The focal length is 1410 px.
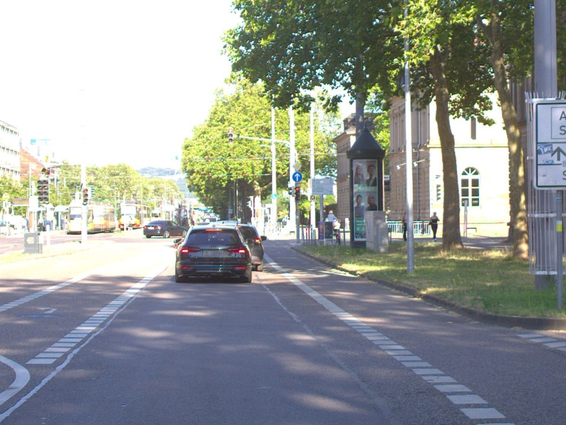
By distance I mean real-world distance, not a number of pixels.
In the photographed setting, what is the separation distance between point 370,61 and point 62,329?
30.4 meters

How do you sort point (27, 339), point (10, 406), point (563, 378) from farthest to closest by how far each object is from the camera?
point (27, 339)
point (563, 378)
point (10, 406)

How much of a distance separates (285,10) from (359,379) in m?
35.7

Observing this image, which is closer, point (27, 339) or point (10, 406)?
point (10, 406)

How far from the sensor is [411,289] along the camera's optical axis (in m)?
30.4

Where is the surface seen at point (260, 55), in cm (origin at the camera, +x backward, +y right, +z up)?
(-4846, -78, 536)

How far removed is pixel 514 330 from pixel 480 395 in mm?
8245

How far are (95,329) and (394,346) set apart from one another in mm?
4586

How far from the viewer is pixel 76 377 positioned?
41.3 ft

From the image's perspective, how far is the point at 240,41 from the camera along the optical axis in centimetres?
4912

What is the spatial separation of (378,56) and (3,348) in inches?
1352

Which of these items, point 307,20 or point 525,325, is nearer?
point 525,325

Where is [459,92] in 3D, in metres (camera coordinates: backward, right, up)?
(-50.31, 6.28, 4.24)

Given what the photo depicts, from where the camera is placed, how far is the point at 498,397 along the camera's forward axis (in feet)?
36.1

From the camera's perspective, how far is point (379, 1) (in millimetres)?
42858

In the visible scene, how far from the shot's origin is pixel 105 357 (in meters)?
14.6

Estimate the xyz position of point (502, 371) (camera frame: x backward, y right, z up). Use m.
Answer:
(-13.03, 2.03, -1.46)

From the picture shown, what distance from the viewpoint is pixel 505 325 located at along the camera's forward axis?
64.7 feet

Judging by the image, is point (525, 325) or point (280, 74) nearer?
point (525, 325)

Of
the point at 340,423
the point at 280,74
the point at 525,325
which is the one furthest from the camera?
the point at 280,74

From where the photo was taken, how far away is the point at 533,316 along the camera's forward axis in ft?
62.6

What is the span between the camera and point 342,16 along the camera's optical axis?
157 feet

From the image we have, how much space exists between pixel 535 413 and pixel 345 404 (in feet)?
4.66
